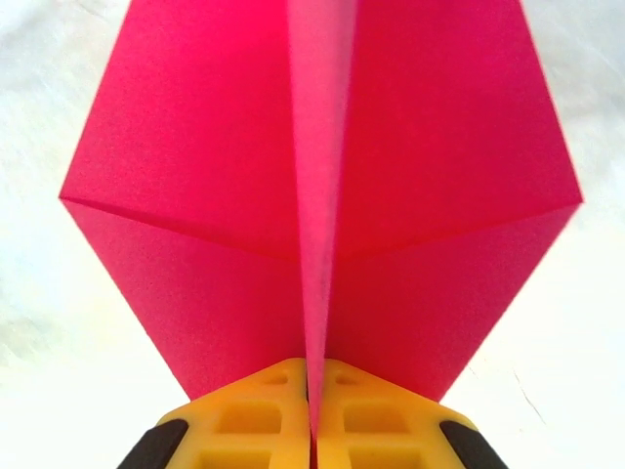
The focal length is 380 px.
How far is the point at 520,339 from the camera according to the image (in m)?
0.15

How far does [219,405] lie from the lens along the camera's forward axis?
69 millimetres

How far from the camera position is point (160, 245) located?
8.3cm

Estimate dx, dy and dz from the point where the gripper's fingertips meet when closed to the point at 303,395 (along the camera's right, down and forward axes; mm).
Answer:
(-2, -5, -21)

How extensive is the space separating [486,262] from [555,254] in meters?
0.08

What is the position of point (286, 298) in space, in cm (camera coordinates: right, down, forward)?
(-0.5, 1.4, 8.6)

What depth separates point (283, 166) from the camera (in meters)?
0.08

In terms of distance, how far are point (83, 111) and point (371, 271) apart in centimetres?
13.7

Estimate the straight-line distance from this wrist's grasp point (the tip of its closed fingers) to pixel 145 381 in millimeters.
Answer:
108

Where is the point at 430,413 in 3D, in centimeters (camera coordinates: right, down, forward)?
(2.1, 3.1, 6.5)

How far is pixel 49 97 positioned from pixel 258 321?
13.5 cm

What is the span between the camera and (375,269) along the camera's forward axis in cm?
8.4

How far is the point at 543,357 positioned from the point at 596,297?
3.0cm

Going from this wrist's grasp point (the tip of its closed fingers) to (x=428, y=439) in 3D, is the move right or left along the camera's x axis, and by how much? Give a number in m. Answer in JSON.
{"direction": "right", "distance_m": 0.017}

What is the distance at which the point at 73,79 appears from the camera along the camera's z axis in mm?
151

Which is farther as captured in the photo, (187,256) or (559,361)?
(559,361)

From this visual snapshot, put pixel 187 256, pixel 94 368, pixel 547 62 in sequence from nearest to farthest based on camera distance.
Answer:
pixel 187 256
pixel 547 62
pixel 94 368

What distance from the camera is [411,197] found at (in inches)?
3.26

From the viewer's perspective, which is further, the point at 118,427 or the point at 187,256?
the point at 118,427

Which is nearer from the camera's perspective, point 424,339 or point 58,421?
point 424,339

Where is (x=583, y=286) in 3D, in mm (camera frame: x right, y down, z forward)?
(105, 19, 144)

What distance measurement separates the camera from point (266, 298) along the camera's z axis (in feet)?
0.28

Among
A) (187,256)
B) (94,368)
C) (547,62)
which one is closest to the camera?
(187,256)

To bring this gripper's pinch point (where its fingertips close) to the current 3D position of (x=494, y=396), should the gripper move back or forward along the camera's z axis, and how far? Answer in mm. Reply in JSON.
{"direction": "forward", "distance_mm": 61}

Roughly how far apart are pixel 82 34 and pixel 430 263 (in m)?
0.16

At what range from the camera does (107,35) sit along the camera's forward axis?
14.7 centimetres
